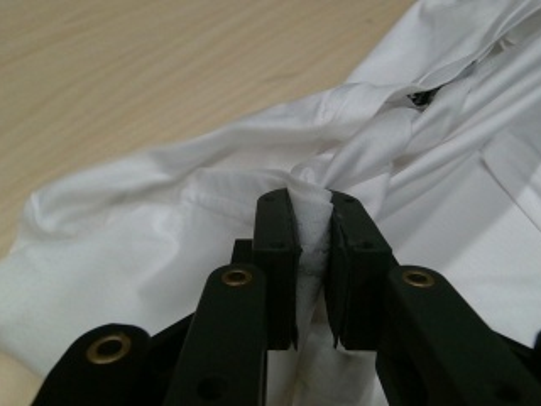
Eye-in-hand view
**Question:** closer to camera: the spot at (102,131) or the spot at (186,271)?
A. the spot at (186,271)
B. the spot at (102,131)
**Answer:** A.

**Question:** If I drew a straight line from the spot at (0,215) to the spot at (447,54), how long would it be?
A. 265 millimeters
B. 182 millimeters
**Answer:** A.

**Question:** Between the spot at (447,54) and the spot at (0,215), which is at greater depth?
A. the spot at (447,54)
B. the spot at (0,215)
**Answer:** A.

**Question:** depth from camera for the spot at (180,305)
A. 35 millimeters
B. 74 millimeters
C. 158 millimeters
**Answer:** C.

**Question:** checking depth order, the spot at (17,356) or the spot at (494,217) nearer the camera?
A. the spot at (17,356)
B. the spot at (494,217)
**Answer:** A.

**Question:** Report the point-to-point distance between the spot at (494,217) and the spot at (17,356).
A. 142 millimeters
B. 227 millimeters
**Answer:** B.

**Question:** Let me check the distance from the spot at (102,131) to the spot at (186,271).
A. 39 millimeters
B. 163 millimeters
C. 101 millimeters
D. 62 millimeters
**Answer:** C.

